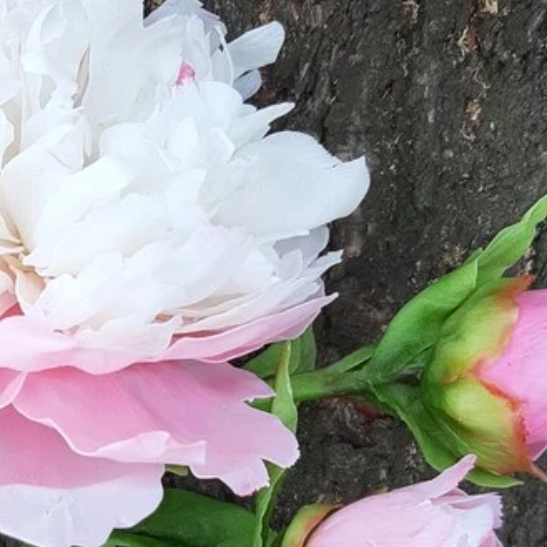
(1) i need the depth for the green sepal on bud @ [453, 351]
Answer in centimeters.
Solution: 38.4 centimeters.
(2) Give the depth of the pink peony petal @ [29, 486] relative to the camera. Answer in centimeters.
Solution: 34.3 centimeters.
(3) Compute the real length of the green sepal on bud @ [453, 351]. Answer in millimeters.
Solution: 65 millimeters.
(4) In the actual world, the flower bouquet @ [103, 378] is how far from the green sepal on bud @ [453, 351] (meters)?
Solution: 0.082 meters.
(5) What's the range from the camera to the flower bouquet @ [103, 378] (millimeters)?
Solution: 355 millimeters.
